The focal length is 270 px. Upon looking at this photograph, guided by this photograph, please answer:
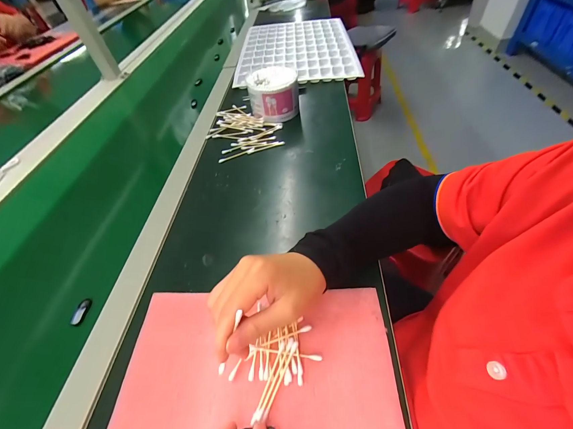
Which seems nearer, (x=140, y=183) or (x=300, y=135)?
(x=300, y=135)

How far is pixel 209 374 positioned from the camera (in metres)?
0.262

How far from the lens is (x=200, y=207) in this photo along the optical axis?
0.421 m

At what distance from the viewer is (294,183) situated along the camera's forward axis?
446 millimetres

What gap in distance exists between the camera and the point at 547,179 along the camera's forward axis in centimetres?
22.7

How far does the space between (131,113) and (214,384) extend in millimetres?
1026

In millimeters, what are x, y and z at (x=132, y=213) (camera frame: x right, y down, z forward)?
(-709, -5, 1238)

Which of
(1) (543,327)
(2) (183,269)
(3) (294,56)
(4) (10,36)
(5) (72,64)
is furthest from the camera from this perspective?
(4) (10,36)

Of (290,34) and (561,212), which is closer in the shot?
(561,212)

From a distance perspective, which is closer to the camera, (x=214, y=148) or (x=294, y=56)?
(x=214, y=148)

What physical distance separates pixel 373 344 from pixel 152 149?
1187 millimetres

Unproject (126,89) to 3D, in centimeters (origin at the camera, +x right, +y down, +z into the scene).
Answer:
(-52.8, -41.4, 88.0)

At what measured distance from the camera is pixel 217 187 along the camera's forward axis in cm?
45.4

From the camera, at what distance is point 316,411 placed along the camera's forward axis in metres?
0.236

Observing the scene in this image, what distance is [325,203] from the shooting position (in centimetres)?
42.1

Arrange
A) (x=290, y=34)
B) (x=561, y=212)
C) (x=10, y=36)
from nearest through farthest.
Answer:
(x=561, y=212)
(x=290, y=34)
(x=10, y=36)

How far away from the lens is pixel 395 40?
6.894 feet

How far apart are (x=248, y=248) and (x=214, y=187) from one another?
149 mm

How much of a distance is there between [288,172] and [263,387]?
31.6 centimetres

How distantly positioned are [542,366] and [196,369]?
0.903 ft

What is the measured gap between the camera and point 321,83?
0.652 m

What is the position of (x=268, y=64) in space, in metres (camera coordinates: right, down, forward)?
(-0.050, -0.422, 0.740)

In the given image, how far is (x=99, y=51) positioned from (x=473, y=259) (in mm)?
989
